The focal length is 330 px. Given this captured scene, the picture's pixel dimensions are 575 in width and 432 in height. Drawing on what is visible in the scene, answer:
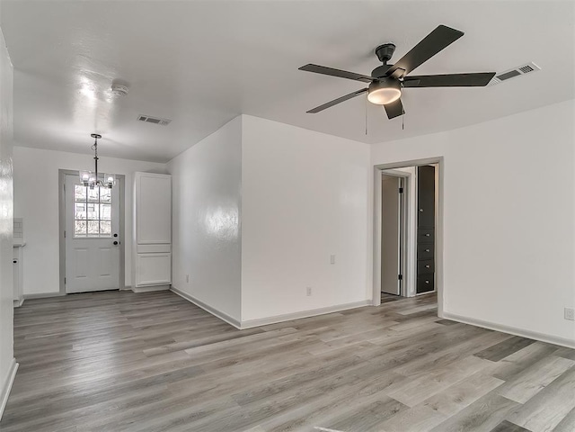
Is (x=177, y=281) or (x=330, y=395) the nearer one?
(x=330, y=395)

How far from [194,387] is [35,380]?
4.26 feet

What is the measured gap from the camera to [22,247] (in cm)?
546

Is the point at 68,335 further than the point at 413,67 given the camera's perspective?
Yes

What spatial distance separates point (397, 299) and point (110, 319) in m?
4.50

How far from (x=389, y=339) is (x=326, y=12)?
3197 mm

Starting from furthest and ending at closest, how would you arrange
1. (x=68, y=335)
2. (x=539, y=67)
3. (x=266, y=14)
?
(x=68, y=335) > (x=539, y=67) > (x=266, y=14)

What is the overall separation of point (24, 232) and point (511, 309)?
7.35 meters

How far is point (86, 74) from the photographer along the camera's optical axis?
2.88 m

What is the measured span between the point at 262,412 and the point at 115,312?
11.2 ft

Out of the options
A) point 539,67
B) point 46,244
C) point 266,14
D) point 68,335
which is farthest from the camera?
point 46,244

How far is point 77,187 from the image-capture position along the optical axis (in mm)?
6129

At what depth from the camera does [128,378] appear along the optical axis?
2670mm

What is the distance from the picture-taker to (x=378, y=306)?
518 centimetres

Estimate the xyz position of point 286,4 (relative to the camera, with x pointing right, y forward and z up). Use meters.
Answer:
(-0.01, 1.97, 1.27)

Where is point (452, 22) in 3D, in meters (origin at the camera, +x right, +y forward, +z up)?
(1.07, 2.12, 1.25)

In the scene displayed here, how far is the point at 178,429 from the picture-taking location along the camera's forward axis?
2.00 m

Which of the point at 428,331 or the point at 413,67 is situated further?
the point at 428,331

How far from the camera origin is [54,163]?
19.2ft

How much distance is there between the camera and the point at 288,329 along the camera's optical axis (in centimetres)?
392

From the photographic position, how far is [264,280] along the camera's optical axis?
4125 millimetres

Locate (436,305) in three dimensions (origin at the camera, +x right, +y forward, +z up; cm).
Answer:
(237, 522, -142)

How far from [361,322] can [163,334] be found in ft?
8.04
